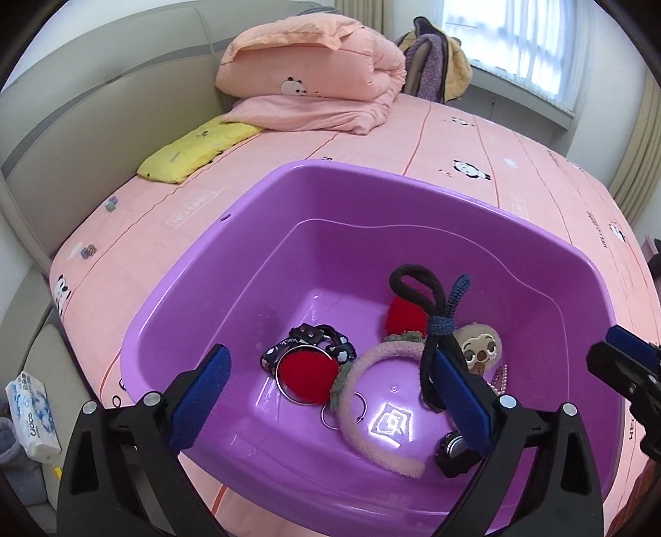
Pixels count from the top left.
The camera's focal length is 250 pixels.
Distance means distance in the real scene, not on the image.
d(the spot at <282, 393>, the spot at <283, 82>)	864 millimetres
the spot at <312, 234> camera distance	284 millimetres
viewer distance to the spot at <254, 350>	257 millimetres
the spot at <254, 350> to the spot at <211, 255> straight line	131 millimetres
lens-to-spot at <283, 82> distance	643 millimetres
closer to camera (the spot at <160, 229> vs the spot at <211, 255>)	the spot at <211, 255>
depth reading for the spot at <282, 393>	270 millimetres
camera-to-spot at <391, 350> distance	271 millimetres
